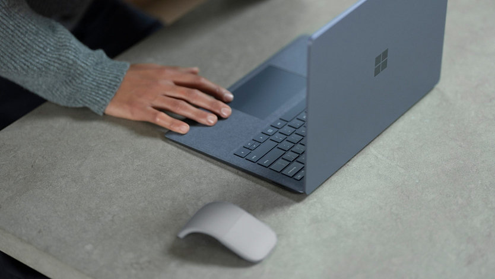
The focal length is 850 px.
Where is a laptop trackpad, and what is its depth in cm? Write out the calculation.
Position in the image: (267, 91)
Endpoints: (231, 107), (303, 76)
Apparent size = sqrt((303 - 231)^2 + (107 - 76)^2) = 78 px
Physical size: about 11.6 cm
Distance from the camera = focal length * physical size / apparent size = 850 * 11.6 / 78 = 126.4 cm
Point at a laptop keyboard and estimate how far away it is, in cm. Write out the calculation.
Position in the image: (280, 145)
Endpoints: (260, 165), (305, 119)
Apparent size = sqrt((305 - 260)^2 + (165 - 119)^2) = 64 px
Physical size: about 8.7 cm
Distance from the camera = focal length * physical size / apparent size = 850 * 8.7 / 64 = 115.5 cm
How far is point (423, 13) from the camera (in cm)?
113.1
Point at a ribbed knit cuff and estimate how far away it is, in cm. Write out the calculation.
Position in the image: (98, 82)
Endpoints: (83, 105), (112, 60)
Apparent size = sqrt((112 - 83)^2 + (105 - 60)^2) = 54 px
Physical size: about 7.9 cm
Distance from the camera = focal length * physical size / apparent size = 850 * 7.9 / 54 = 124.4 cm
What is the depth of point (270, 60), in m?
1.338
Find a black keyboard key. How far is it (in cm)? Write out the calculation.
Position in the image: (261, 151)
Endpoints: (248, 159), (275, 142)
Apparent size = sqrt((275 - 248)^2 + (159 - 142)^2) = 32 px
Physical size: about 4.2 cm
Distance from the camera = focal length * physical size / apparent size = 850 * 4.2 / 32 = 111.6 cm
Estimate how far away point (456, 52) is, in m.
1.334
